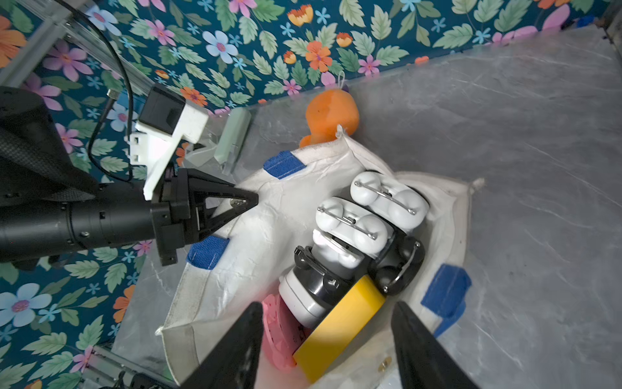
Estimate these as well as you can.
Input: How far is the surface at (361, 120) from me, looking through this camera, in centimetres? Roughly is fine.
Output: Close to 53 centimetres.
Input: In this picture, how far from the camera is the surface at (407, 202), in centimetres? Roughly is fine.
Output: Roughly 20 centimetres from the viewpoint.
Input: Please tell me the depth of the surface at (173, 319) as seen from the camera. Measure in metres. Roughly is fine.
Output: 0.24 metres, roughly.
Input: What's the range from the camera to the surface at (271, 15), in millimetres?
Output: Close to 491 millimetres.
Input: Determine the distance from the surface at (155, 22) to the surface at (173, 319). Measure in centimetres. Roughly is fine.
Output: Roughly 67 centimetres.
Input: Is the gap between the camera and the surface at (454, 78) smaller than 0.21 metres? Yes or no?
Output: no
